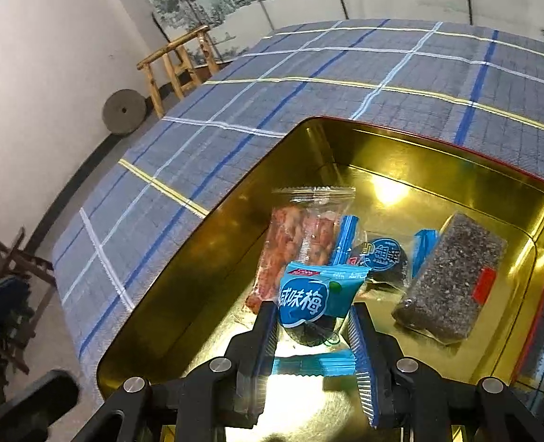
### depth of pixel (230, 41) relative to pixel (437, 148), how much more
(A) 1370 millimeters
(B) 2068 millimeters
(A) 1370 millimeters

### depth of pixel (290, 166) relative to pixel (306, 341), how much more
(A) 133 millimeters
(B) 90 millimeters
(B) 90 millimeters

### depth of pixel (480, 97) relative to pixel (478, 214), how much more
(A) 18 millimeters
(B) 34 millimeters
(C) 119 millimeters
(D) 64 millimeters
(D) 64 millimeters

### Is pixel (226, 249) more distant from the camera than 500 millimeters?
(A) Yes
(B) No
(B) No

